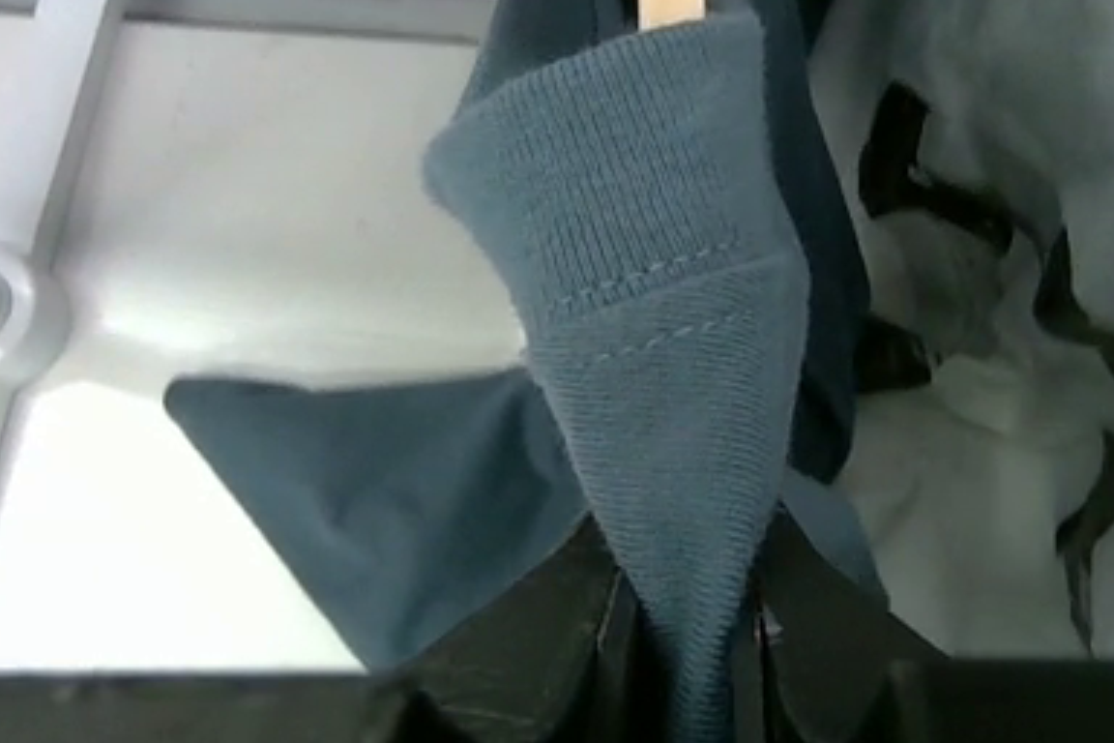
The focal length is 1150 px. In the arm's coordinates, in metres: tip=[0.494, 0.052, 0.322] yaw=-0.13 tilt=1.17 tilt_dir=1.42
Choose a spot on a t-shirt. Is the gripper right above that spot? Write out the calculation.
T-shirt: at (639, 277)
Going straight down, the gripper lands at: (686, 489)
Error right in the picture ≈ -0.005 m
Error up in the picture ≈ 0.008 m
Picture right, in the arm's axes = (cos(yaw), sin(yaw)) = (cos(-0.13), sin(-0.13)) = (0.992, -0.130)
Picture up, in the arm's axes = (-sin(yaw), cos(yaw)) = (0.130, 0.992)
Move = error right · picture right + error up · picture up = -0.005 · (0.992, -0.130) + 0.008 · (0.130, 0.992) = (-0.004, 0.009) m
Goal = tip + move = (0.494, 0.052) + (-0.004, 0.009) = (0.490, 0.061) m
Distance to move = √((-0.004)² + 0.009²) = 0.010 m
Lined up (within 0.02 m)? 0.010 < 0.02, so yes
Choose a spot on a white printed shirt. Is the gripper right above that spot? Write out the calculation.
White printed shirt: at (1074, 219)
Going straight down, the gripper lands at: (686, 489)
Error right in the picture ≈ 0.091 m
Error up in the picture ≈ 0.080 m
Picture right, in the arm's axes = (cos(yaw), sin(yaw)) = (cos(-0.13), sin(-0.13)) = (0.992, -0.130)
Picture up, in the arm's axes = (-sin(yaw), cos(yaw)) = (0.130, 0.992)
Move = error right · picture right + error up · picture up = 0.091 · (0.992, -0.130) + 0.080 · (0.130, 0.992) = (0.101, 0.068) m
Goal = tip + move = (0.494, 0.052) + (0.101, 0.068) = (0.595, 0.120) m
Distance to move = √(0.101² + 0.068²) = 0.122 m
Lined up (within 0.02 m)? 0.122 ≥ 0.02, so no
